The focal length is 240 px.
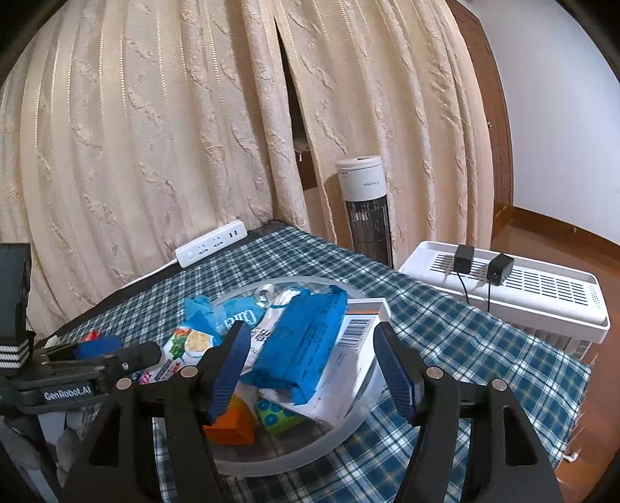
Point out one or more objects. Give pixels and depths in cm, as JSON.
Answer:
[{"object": "blue packet", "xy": [302, 344], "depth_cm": 14.3}, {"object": "orange block", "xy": [233, 426], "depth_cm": 13.0}, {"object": "barcode", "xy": [356, 331], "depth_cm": 16.2}]

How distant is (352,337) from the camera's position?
6.22 inches

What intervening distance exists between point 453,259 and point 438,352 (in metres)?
0.35

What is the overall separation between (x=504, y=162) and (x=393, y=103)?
5.446ft

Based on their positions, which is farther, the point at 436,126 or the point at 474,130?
the point at 474,130

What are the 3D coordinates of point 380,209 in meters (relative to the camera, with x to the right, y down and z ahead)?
(0.183, -0.138, 0.595)

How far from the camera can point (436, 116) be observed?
2.236 feet

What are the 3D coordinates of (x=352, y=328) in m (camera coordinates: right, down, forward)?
(0.030, 0.048, 0.165)

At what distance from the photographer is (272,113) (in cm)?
45.8

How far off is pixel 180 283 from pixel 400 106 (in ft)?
2.63

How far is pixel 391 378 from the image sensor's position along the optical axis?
0.276ft

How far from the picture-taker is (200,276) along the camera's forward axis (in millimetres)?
444

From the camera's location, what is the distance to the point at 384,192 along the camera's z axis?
565 mm

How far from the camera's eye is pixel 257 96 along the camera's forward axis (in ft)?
1.59

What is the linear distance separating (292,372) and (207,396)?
0.222 ft

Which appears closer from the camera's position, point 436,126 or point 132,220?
point 132,220

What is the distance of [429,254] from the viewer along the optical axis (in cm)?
55.0

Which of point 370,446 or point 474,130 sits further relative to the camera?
point 474,130
